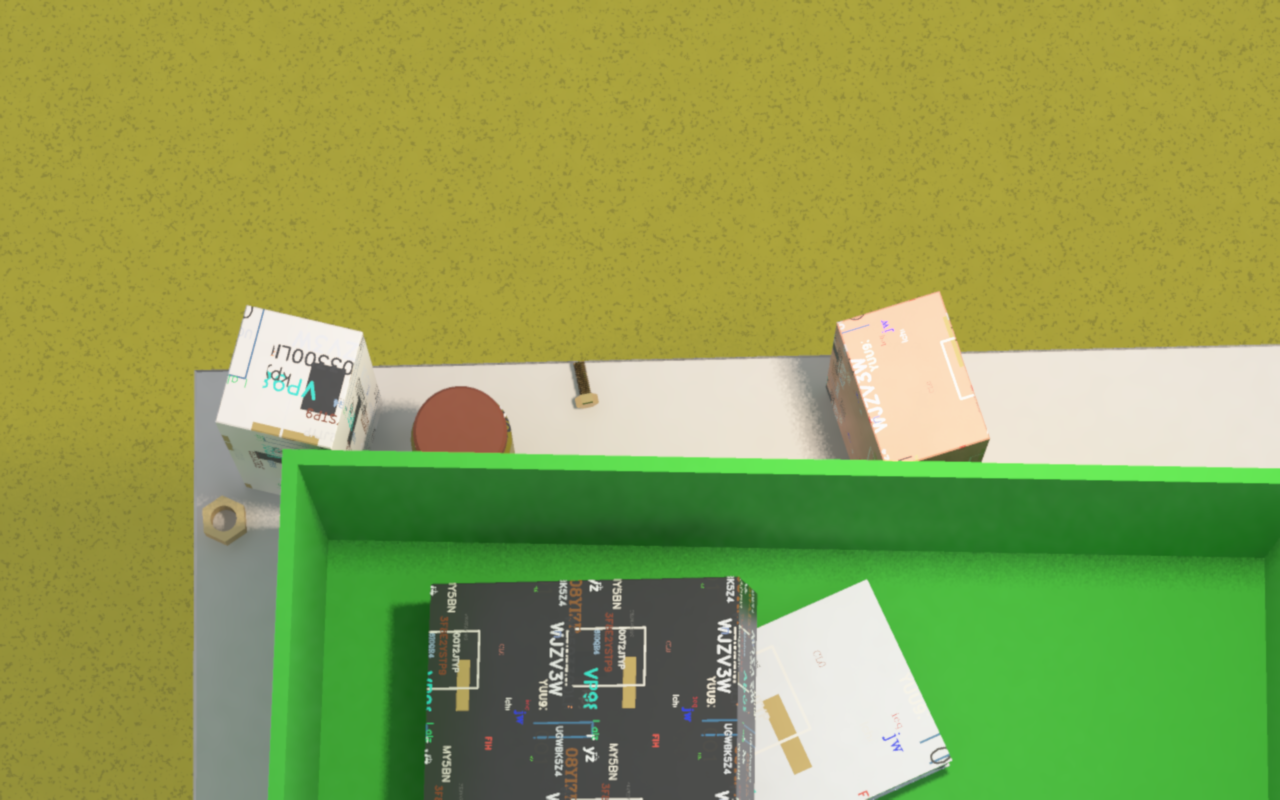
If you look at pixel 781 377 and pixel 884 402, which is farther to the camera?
pixel 781 377

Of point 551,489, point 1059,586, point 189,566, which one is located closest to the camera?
point 551,489

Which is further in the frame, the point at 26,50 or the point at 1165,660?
the point at 26,50

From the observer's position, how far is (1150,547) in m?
2.45

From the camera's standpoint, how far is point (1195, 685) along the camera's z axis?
245.7 centimetres

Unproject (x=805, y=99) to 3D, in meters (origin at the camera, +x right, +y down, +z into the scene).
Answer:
(0.147, -0.267, 3.542)

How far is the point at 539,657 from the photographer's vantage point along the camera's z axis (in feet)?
7.85

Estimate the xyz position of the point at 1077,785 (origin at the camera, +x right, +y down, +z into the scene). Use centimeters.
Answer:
(26.8, 23.6, 244.3)

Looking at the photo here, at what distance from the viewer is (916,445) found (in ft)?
7.64

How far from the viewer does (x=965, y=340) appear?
3.49m

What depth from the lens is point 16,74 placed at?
11.649ft

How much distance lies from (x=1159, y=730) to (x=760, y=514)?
0.29 metres

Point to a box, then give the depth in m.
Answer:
(295, 394), 2.318 m

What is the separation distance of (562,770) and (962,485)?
0.30m

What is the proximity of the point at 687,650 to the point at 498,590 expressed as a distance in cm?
12.4

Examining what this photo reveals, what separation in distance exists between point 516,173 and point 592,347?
0.17m

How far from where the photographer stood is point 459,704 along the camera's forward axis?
2399mm

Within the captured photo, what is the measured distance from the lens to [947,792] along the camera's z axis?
244.2cm
